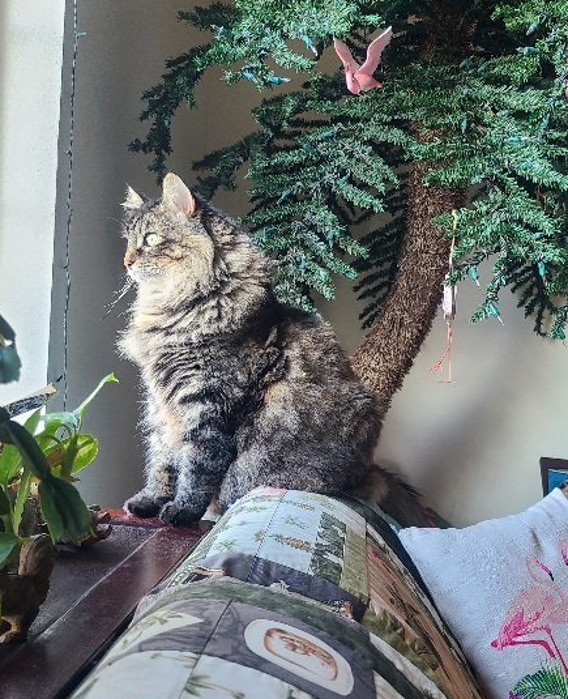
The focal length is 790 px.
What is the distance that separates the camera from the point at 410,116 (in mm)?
1238

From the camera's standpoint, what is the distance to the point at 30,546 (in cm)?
73

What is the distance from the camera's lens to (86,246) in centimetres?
145

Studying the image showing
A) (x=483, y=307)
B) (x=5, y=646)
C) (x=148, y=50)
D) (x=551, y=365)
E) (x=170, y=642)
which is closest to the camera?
(x=170, y=642)

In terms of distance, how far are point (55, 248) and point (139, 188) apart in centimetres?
34

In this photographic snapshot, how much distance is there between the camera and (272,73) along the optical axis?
125 cm

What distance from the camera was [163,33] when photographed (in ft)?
5.46

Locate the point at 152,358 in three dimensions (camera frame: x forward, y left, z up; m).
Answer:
(1.28, 0.21, -0.02)

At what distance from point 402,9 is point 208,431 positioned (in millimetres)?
766

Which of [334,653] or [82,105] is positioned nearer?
[334,653]

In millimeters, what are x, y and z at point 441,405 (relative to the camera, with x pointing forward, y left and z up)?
(2018, -407, -145)

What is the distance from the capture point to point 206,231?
1270mm

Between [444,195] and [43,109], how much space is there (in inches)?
27.2

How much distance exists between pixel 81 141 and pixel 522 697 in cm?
111

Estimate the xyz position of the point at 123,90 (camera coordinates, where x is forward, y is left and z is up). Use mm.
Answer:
(1536, 308, 496)

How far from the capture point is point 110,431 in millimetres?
1603

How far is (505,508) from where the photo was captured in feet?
6.53

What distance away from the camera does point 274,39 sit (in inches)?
48.2

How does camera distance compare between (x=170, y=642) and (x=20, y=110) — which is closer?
(x=170, y=642)

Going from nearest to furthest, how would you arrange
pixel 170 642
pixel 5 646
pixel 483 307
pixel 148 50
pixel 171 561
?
pixel 170 642 < pixel 5 646 < pixel 171 561 < pixel 483 307 < pixel 148 50

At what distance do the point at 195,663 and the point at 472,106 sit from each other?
3.22ft

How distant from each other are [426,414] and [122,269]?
2.89 feet

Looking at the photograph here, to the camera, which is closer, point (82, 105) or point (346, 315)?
point (82, 105)
